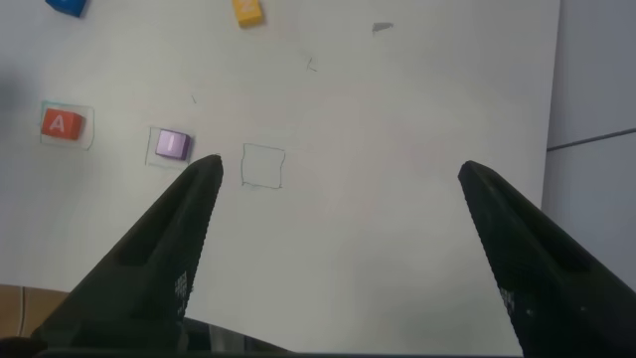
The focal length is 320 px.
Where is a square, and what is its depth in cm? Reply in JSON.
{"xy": [263, 158], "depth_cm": 38.6}
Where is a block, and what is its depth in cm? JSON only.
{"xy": [63, 120], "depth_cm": 35.3}
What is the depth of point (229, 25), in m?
0.391
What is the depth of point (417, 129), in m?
0.405
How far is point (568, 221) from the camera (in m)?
0.399
